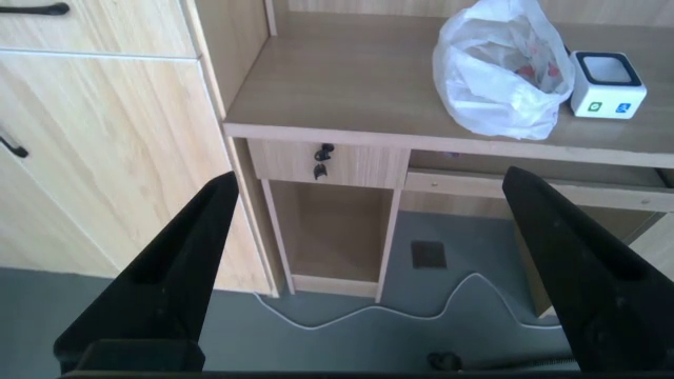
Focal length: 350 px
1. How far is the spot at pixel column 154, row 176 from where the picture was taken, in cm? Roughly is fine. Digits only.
66
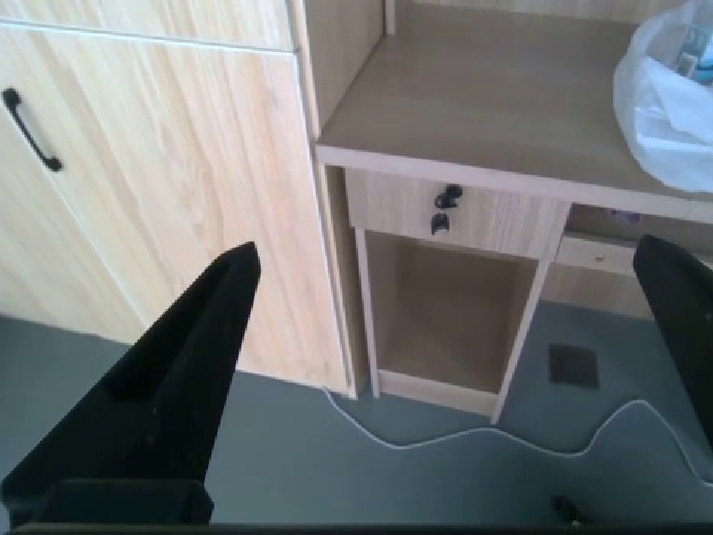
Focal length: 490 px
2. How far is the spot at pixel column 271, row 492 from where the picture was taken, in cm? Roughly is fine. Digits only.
95
